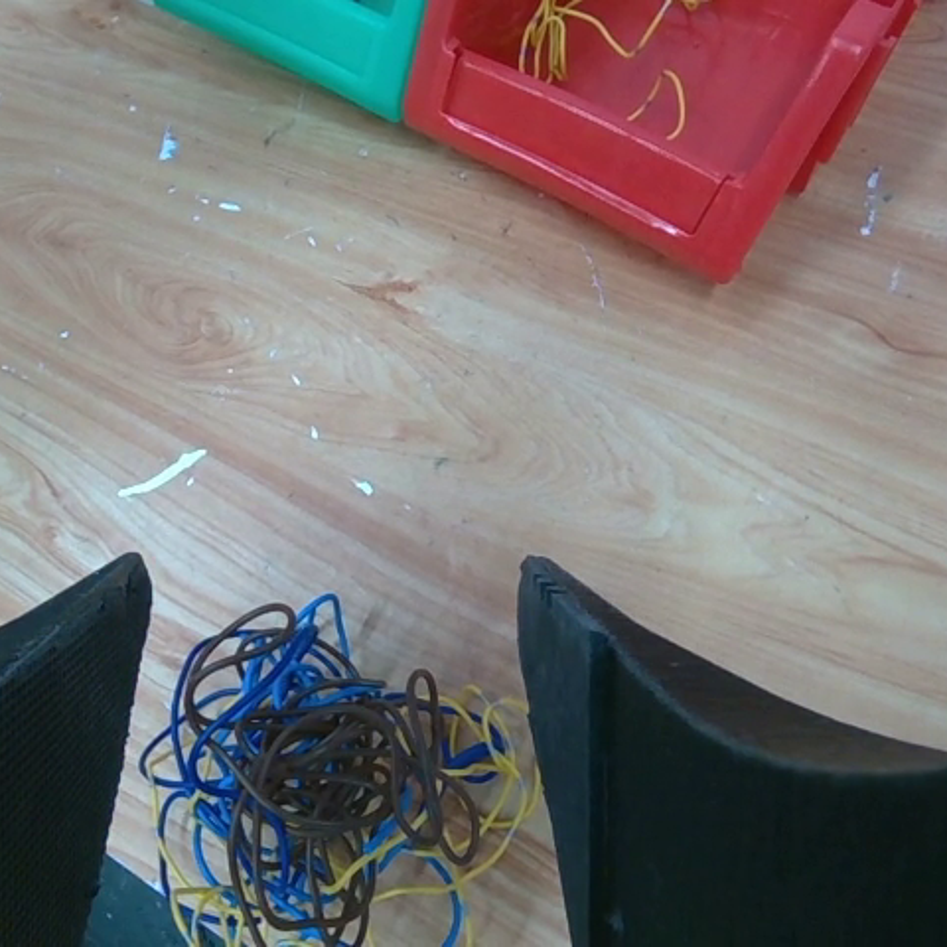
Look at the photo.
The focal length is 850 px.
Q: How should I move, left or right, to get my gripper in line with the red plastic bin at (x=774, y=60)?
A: Right
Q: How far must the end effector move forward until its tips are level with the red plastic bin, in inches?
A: 8.4 inches
